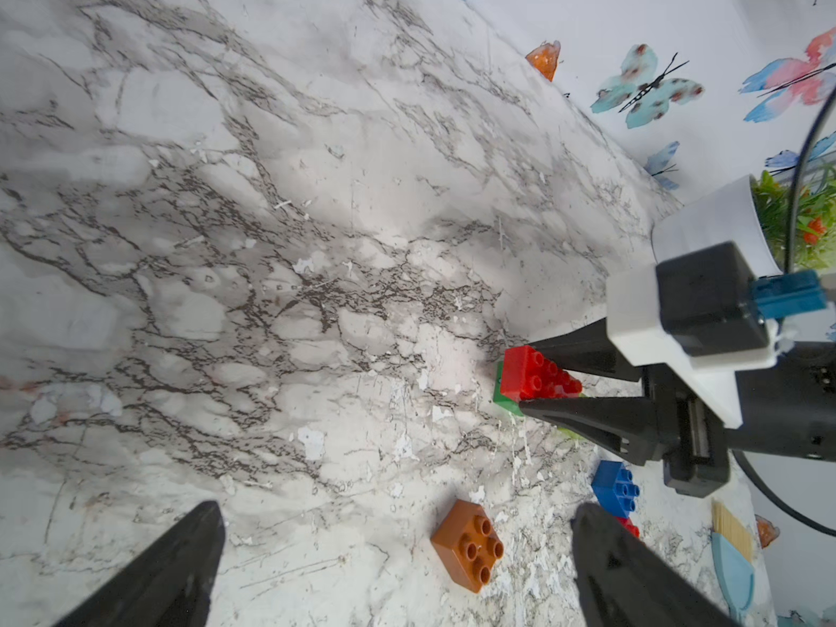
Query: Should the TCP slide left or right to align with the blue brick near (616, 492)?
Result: right
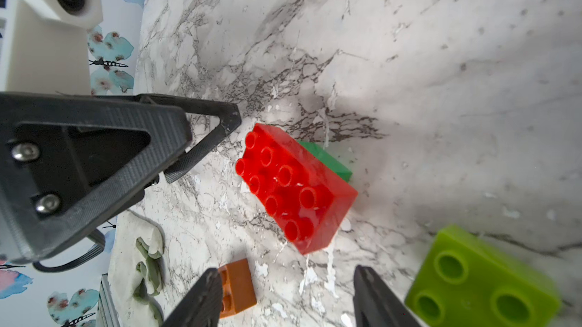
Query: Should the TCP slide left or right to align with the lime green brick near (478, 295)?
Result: right
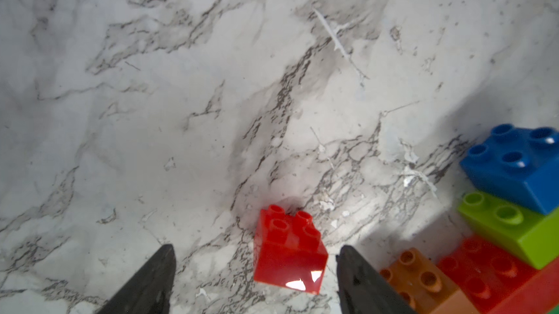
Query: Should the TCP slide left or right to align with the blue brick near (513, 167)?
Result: right
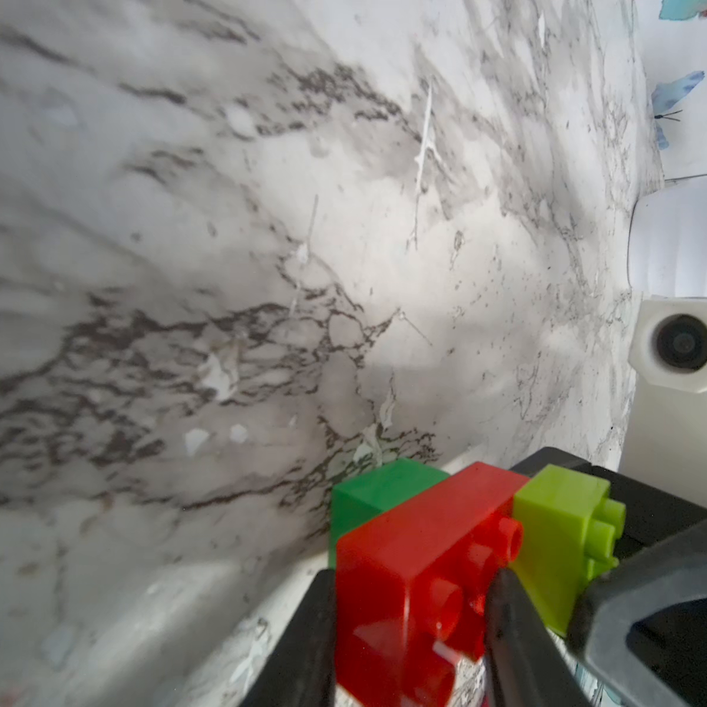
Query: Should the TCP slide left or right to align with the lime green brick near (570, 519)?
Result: right
